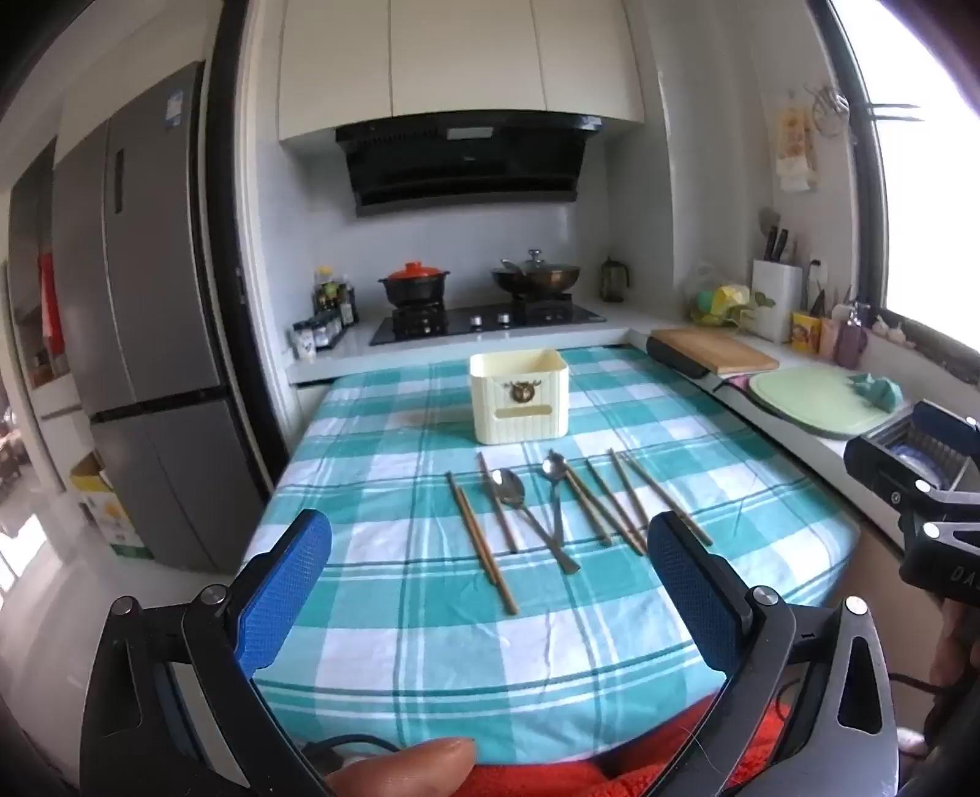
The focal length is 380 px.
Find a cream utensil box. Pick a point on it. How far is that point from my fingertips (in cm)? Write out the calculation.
Where the fingertips would meet: pixel (486, 504), depth ≈ 13.1 cm
Cream utensil box: pixel (519, 391), depth ≈ 61.0 cm
Ahead = object depth - fingertip depth = 61.0 - 13.1 = 47.9 cm
Right of the fingertips ≈ 5.2 cm
Down from the fingertips ≈ -5.9 cm
Total distance = √(ahead² + right² + down²) = √(47.9² + 5.2² + (-5.9)²) = 48.5 cm
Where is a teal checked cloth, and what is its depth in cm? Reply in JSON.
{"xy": [403, 645], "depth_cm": 30.8}
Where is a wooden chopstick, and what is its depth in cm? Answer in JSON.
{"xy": [488, 482], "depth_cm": 55.4}
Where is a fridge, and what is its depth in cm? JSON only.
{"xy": [175, 449], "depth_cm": 95.7}
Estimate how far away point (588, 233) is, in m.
1.508
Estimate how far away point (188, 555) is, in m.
1.140
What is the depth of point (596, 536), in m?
0.432
